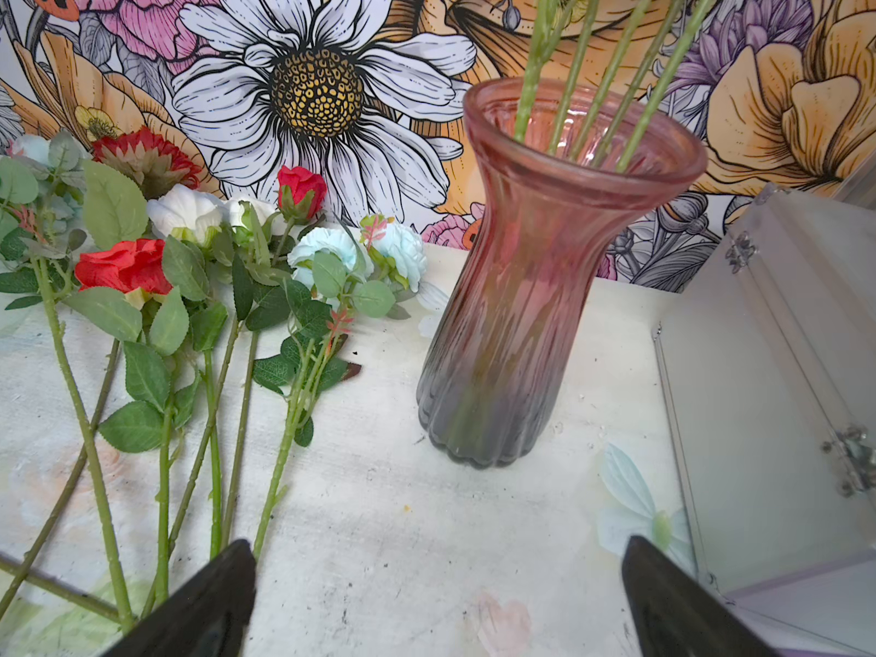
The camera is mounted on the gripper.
* **the pink-tinted vase at (523, 318) lateral side:** right
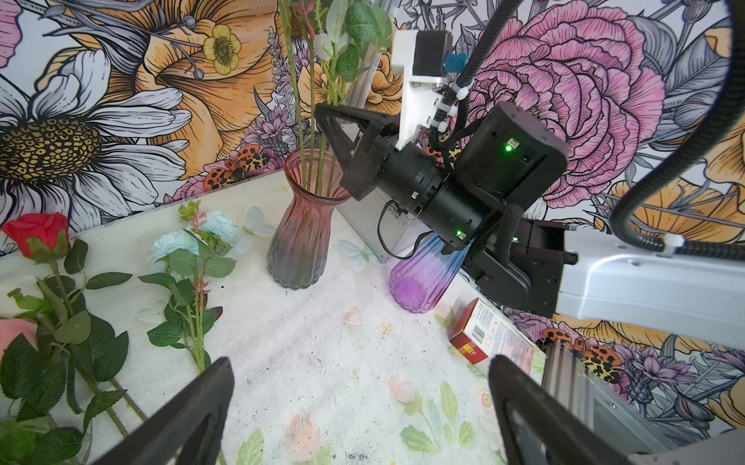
* **the vase lateral side:** left
